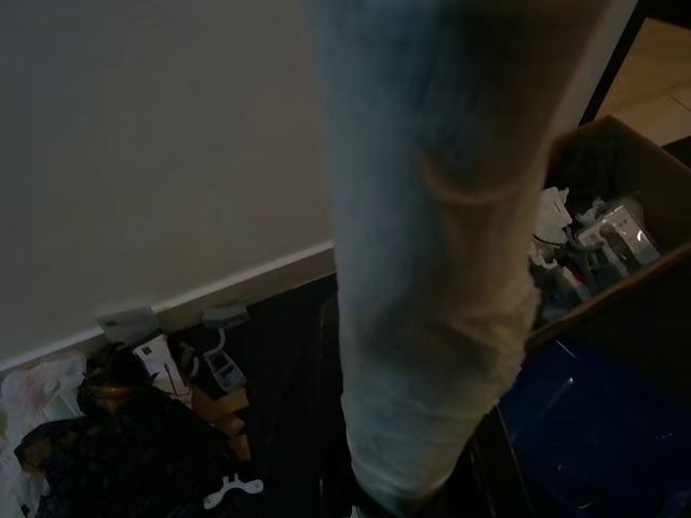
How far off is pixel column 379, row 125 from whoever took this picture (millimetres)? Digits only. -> 61
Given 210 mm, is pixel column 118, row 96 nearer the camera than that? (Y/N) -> N.
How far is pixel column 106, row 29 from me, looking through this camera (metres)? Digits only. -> 0.376
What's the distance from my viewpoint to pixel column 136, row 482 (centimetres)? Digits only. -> 56.8
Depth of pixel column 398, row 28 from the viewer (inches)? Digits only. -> 2.7
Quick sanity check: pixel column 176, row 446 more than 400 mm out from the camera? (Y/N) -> Y.
